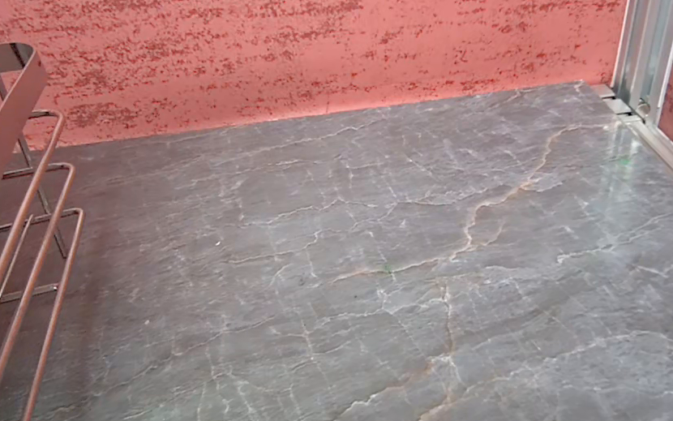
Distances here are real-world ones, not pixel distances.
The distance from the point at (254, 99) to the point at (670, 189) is 0.327 metres.
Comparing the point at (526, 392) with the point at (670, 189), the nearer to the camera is the point at (526, 392).
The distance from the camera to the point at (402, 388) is 0.241 metres.
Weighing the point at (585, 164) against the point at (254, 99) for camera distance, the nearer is the point at (585, 164).
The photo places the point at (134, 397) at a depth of 0.259 metres.
